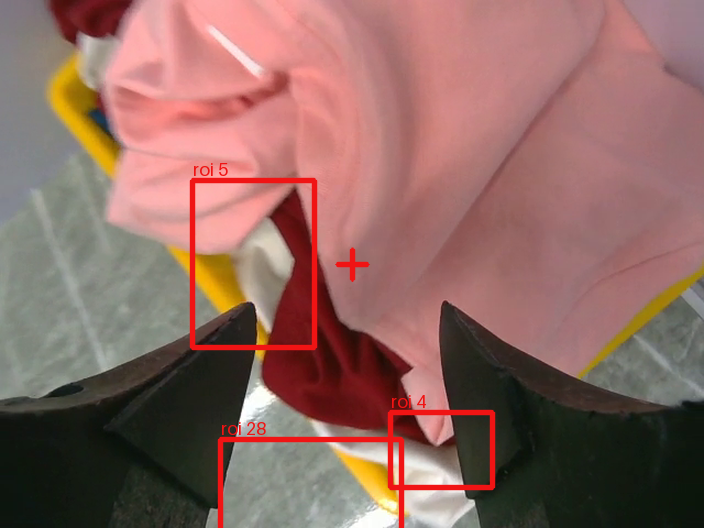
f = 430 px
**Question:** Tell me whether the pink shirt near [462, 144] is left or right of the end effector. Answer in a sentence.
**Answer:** Compared with the jaws, the pink shirt near [462, 144] is off to the right.

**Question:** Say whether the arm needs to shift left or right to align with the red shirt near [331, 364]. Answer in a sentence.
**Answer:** In the photo, the red shirt near [331, 364] is found to the left of the gripper.

